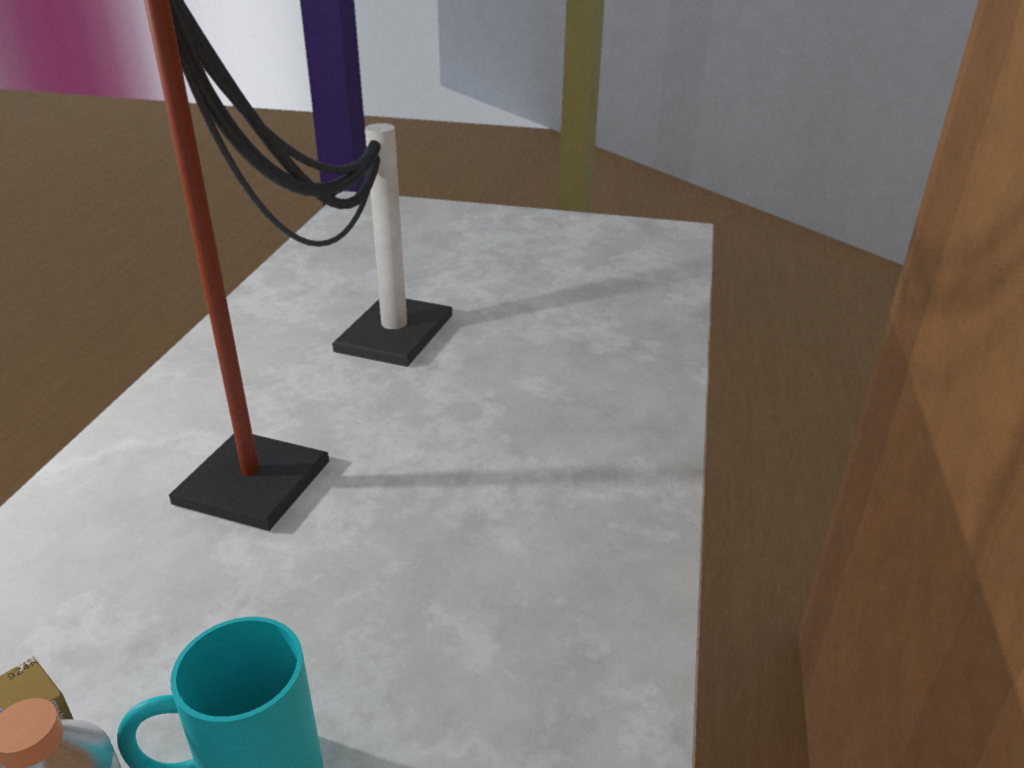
the mug at 232,686 camera range - 52.7 cm
distance from the mug at 232,686 to point 104,722 - 10.9 cm
distance from camera to point 104,722 - 56.2 cm
point 623,553/point 847,553 closer to camera - point 623,553
sensor-to-point 413,266 distance - 115.2 cm
distance camera to point 606,607 - 65.0 cm
